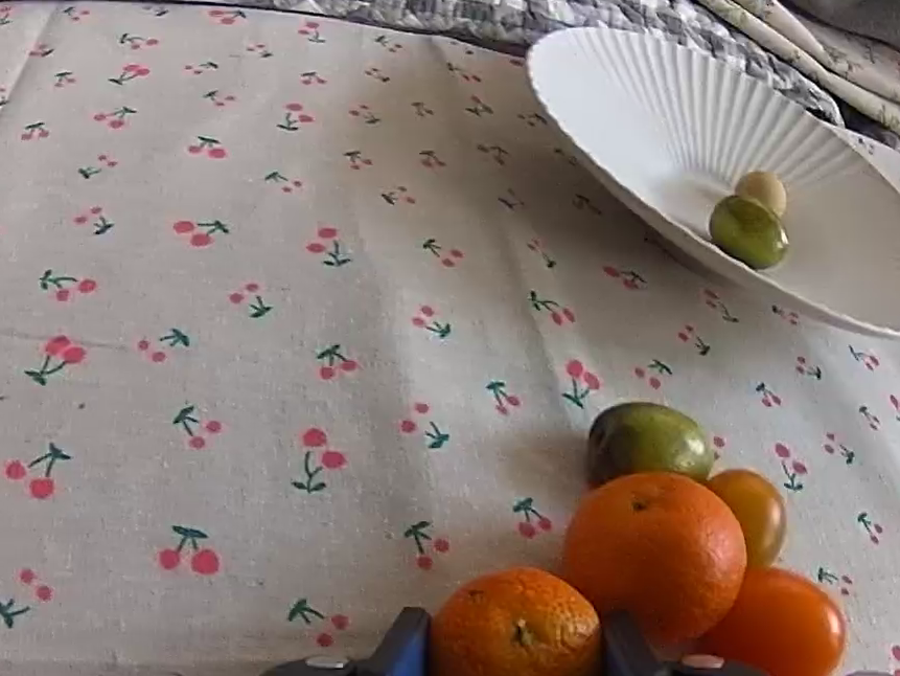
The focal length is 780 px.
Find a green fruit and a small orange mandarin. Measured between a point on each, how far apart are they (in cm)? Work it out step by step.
Green fruit: pixel (649, 445), depth ≈ 20.9 cm
Small orange mandarin: pixel (515, 654), depth ≈ 13.4 cm
Gap in the image plane ≈ 5.2 cm
Depth gap = 20.9 − 13.4 = 7.5 cm
Total distance = √(gap in the image plane² + depth gap²) = √(5.2² + 7.5²) = 9.1 cm
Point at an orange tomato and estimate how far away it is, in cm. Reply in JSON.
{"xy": [778, 628], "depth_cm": 18.1}
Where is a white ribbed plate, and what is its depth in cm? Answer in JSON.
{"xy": [631, 97], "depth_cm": 34.8}
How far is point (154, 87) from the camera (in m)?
0.269
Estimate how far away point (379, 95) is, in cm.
31.2
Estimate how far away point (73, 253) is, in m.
0.206
